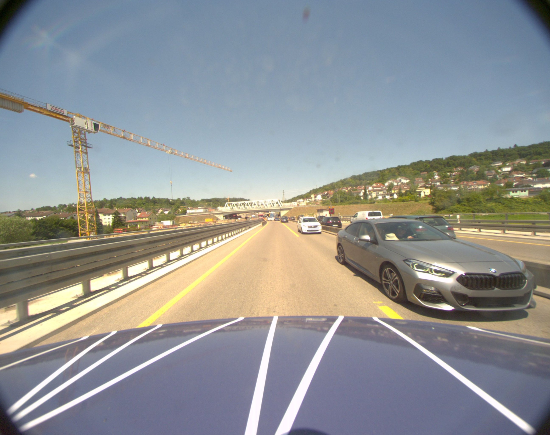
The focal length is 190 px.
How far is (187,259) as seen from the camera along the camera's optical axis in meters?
7.88

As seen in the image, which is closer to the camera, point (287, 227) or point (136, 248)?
point (136, 248)

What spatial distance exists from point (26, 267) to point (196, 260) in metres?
4.88

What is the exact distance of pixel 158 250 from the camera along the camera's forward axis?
5949 millimetres

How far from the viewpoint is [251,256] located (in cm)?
858

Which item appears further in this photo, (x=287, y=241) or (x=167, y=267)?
(x=287, y=241)

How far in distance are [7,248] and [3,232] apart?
14.1 feet

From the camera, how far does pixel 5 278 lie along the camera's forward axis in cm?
260

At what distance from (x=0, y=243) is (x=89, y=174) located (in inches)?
1170

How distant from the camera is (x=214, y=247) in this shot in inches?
423

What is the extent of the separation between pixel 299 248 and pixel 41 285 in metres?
8.43

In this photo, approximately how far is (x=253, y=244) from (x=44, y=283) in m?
9.32

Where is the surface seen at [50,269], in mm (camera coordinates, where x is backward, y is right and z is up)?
(-3101, -3626, -798)

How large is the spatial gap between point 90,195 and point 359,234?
5980 centimetres

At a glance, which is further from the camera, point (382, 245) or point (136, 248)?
point (136, 248)

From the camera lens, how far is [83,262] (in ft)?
12.2

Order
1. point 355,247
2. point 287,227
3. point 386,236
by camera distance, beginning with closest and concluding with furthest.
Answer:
1. point 355,247
2. point 386,236
3. point 287,227

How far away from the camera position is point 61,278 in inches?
129

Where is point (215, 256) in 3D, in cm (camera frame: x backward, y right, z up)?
(-874, -275, -166)

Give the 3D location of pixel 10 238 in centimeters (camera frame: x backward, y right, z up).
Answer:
(-5162, -7091, -495)

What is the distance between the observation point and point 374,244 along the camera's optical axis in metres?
4.65

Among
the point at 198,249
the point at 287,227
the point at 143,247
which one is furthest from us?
the point at 287,227

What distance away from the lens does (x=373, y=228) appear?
558 cm
